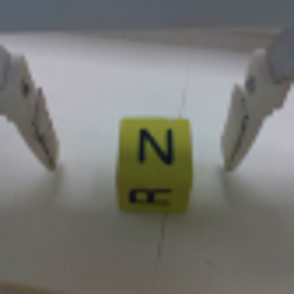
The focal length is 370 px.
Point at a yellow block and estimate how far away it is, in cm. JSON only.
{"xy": [152, 166], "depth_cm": 16.0}
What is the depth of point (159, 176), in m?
0.16
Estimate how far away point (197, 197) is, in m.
0.19
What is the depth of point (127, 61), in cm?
25.4
